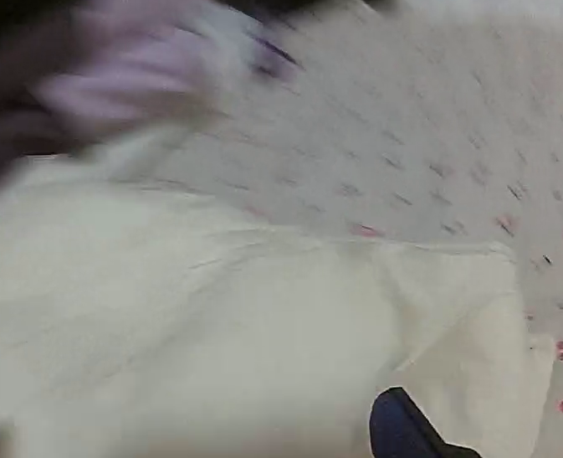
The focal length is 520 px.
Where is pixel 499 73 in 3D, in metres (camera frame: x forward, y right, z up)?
(0.424, 0.206, 0.139)

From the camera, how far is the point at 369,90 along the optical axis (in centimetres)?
45.0

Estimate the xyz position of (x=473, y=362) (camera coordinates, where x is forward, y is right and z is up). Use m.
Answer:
(0.190, 0.079, -0.051)

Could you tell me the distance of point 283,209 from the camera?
351 mm

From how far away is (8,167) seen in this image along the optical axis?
306 millimetres

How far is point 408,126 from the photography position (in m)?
0.399

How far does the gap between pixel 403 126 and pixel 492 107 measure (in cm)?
8.2

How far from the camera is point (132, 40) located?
377 millimetres

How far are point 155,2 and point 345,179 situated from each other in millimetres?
213

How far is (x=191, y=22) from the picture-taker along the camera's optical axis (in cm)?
42.0

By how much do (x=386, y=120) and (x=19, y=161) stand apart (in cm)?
28.5

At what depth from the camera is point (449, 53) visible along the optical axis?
463 millimetres

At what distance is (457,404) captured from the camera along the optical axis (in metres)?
0.178

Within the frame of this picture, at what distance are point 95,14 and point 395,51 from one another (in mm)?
290

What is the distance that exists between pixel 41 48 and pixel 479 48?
395mm

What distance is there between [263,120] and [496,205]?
0.217 m

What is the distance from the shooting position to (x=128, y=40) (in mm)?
375

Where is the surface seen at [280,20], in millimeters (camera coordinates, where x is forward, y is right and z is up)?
(547, 8, 235)
